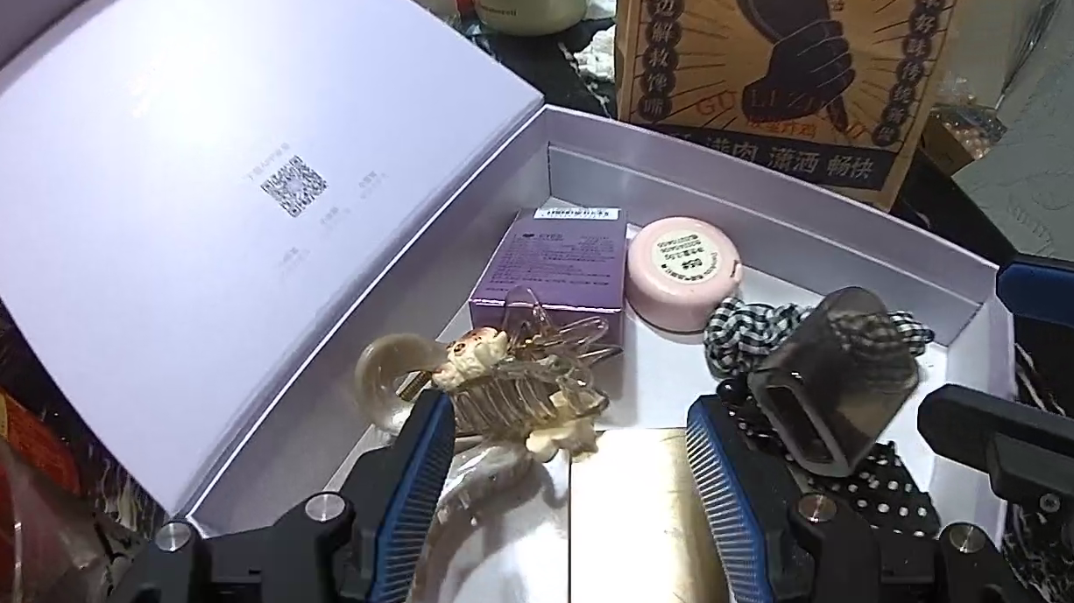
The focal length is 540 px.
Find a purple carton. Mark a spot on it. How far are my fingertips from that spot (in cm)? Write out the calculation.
Where the fingertips would meet: pixel (564, 404), depth ~ 13.1 cm
Purple carton: pixel (565, 254), depth ~ 20.5 cm
Ahead = object depth - fingertip depth = 20.5 - 13.1 = 7.4 cm
Right of the fingertips ~ 0.0 cm
Down from the fingertips ~ -3.9 cm
Distance = sqrt(ahead**2 + right**2 + down**2) = sqrt(7.4**2 + 0.0**2 + (-3.9)**2) = 8.4 cm
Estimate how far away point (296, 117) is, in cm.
18.3
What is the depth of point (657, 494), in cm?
14.1
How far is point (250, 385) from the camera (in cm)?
14.3
